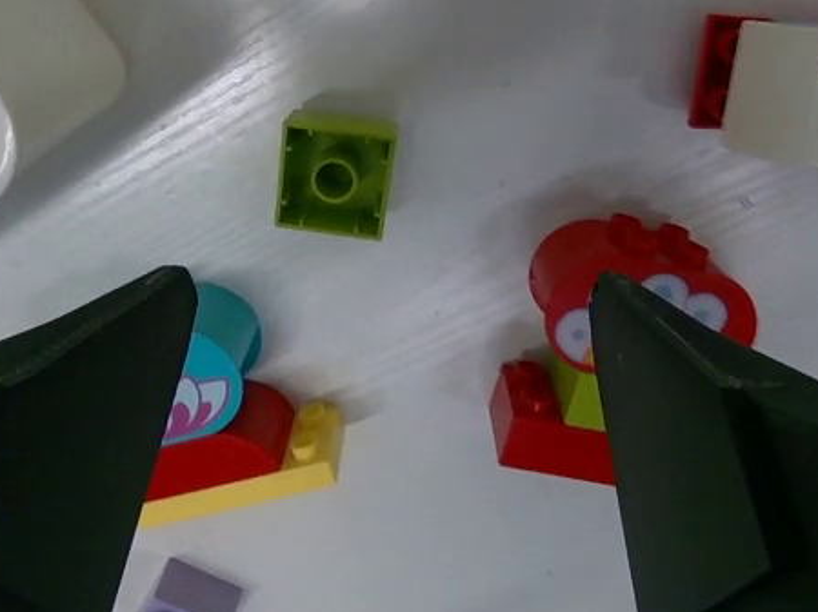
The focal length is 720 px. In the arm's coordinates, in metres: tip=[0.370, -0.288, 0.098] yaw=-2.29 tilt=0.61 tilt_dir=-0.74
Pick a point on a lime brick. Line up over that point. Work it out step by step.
Lime brick: at (335, 173)
Where the gripper would land: (386, 210)
Error right in the picture ≈ -0.015 m
Error up in the picture ≈ 0.009 m
Picture right, in the arm's axes = (cos(yaw), sin(yaw)) = (cos(-2.29), sin(-2.29)) = (-0.659, -0.752)
Picture up, in the arm's axes = (-sin(yaw), cos(yaw)) = (0.752, -0.659)
Move = error right × picture right + error up × picture up = -0.015 × (-0.659, -0.752) + 0.009 × (0.752, -0.659) = (0.017, 0.005) m
New position = tip + move = (0.370, -0.288) + (0.017, 0.005) = (0.387, -0.283) m
Length of the move = √(0.017² + 0.005²) = 0.018 m
Lined up before the move (within 0.02 m)? 0.018 < 0.02, so yes
